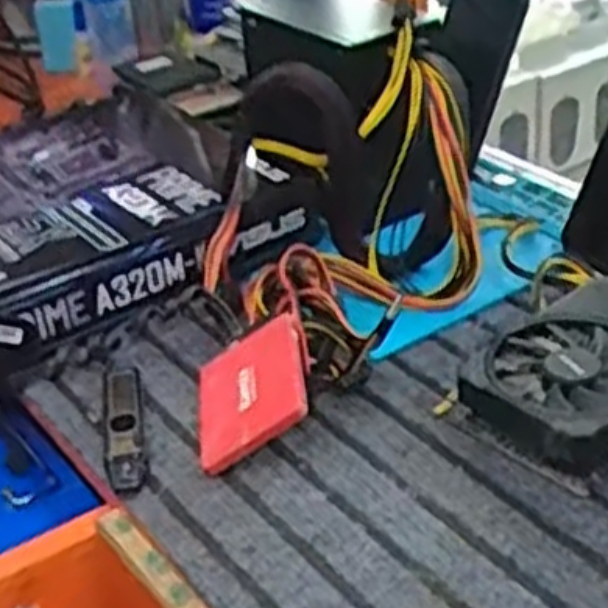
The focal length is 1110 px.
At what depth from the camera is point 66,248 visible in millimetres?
768

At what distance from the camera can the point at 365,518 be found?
0.59 metres

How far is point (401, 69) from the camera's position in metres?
0.77

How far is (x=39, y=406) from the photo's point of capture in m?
0.72

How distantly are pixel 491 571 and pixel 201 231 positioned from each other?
342 mm

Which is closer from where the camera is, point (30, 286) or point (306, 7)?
point (30, 286)

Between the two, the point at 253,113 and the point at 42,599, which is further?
the point at 253,113

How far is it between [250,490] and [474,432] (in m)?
0.13

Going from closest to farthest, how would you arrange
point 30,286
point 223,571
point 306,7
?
point 223,571, point 30,286, point 306,7

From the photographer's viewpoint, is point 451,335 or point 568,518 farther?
point 451,335

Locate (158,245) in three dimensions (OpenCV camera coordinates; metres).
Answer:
(-0.100, -0.040, 0.761)

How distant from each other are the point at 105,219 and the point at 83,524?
25.7 centimetres

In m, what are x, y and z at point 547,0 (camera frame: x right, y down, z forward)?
(0.308, -0.383, 1.402)

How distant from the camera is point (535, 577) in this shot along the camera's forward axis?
0.54m

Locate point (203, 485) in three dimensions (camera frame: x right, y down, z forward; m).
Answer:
(-0.057, 0.102, 0.623)

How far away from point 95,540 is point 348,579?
0.17 meters

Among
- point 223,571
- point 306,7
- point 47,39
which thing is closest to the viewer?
point 223,571

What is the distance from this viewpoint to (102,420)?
66.4 centimetres

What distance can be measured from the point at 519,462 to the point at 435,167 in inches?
9.42

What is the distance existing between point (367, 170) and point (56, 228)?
222mm

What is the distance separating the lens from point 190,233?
78.3 cm

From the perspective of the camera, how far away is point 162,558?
1.897ft

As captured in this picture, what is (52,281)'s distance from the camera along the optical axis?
2.386 ft
